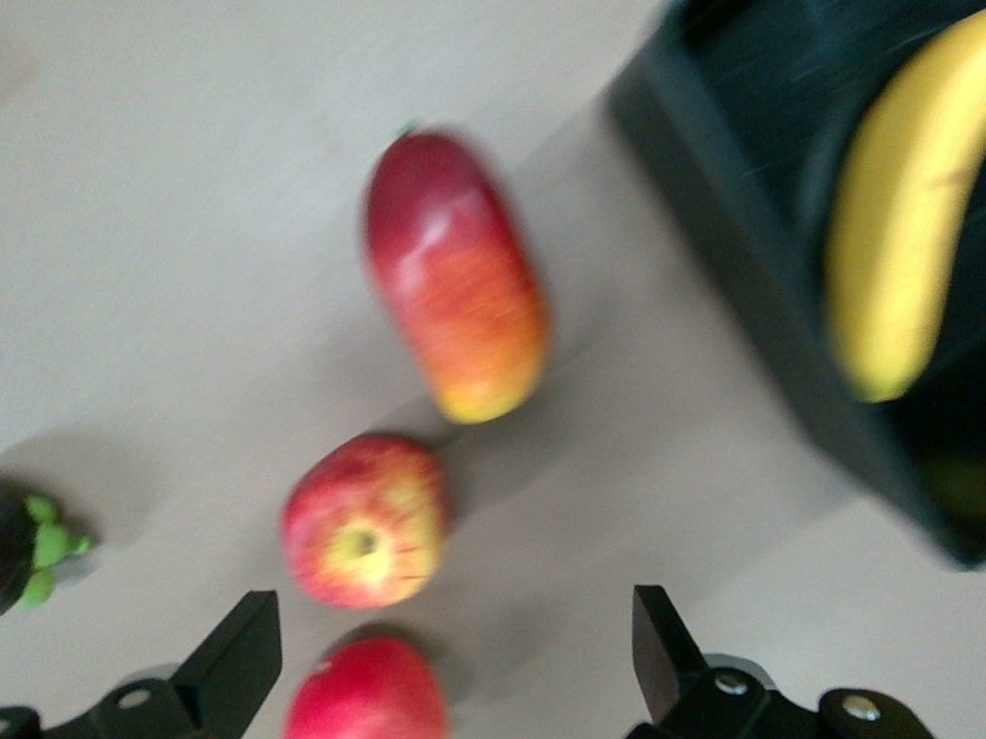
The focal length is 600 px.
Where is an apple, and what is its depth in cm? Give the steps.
Position in the image: (364, 524)
Endpoints: (365, 436), (365, 607)
Span in pixels = 607 - 436 = 171 px
True span ≈ 7.2 cm
Depth = focal length * true span / span in pixels = 600 * 7.2 / 171 = 25.3 cm
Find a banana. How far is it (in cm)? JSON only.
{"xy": [915, 154], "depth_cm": 25.3}
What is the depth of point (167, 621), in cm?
30.6
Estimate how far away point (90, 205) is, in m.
0.250
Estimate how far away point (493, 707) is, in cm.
34.2
